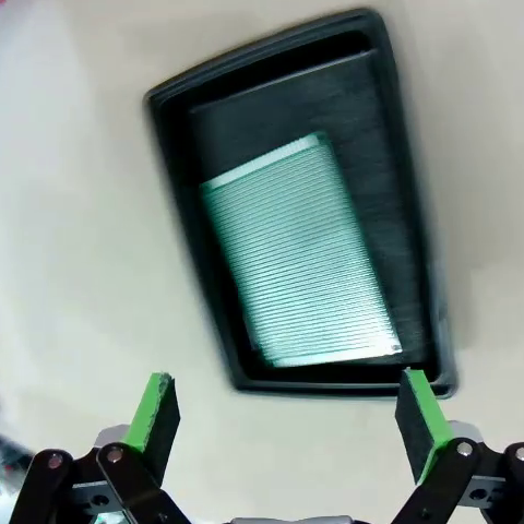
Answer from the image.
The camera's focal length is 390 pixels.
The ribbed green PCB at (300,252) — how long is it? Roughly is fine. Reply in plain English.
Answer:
My estimate is 121 mm.
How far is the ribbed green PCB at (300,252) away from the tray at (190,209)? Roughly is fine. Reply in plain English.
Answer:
Somewhere around 68 mm.
